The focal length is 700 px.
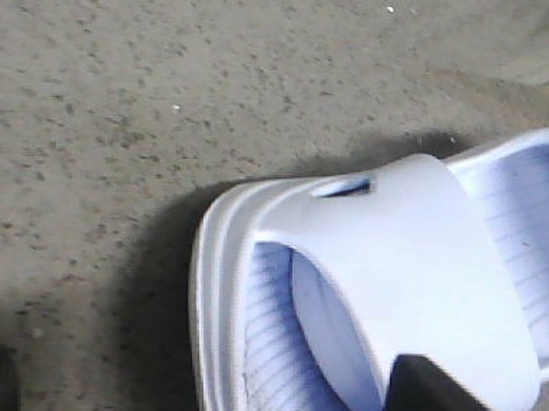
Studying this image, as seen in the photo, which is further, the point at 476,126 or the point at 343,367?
the point at 476,126

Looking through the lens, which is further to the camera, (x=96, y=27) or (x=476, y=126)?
(x=476, y=126)

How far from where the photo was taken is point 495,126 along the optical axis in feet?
1.511

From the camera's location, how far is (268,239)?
0.196 metres

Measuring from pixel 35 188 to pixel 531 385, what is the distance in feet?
0.537

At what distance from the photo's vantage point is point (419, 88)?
0.390m

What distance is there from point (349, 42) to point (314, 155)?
78 mm

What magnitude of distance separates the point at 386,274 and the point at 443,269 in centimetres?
2.7

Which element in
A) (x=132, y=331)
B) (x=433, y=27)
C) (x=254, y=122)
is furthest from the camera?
(x=433, y=27)

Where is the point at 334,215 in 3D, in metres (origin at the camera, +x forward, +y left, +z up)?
(0.211, -0.018, -0.003)

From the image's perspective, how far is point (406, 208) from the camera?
230 millimetres

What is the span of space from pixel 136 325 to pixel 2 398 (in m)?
0.103

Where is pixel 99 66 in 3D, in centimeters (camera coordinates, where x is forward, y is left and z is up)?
(21.4, 5.4, 4.3)

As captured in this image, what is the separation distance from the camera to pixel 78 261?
7.43 inches

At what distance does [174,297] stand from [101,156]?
4.8 cm

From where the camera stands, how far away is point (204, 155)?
241mm

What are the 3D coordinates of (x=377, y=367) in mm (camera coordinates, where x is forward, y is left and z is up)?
(194, -27, -43)

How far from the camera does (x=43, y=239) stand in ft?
0.598

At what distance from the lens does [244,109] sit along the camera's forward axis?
26.5cm

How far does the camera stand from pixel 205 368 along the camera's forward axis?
0.176m

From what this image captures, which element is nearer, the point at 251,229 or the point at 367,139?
the point at 251,229

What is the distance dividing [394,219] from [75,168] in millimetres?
98

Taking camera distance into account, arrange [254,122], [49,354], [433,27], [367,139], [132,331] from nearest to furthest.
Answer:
[49,354] → [132,331] → [254,122] → [367,139] → [433,27]
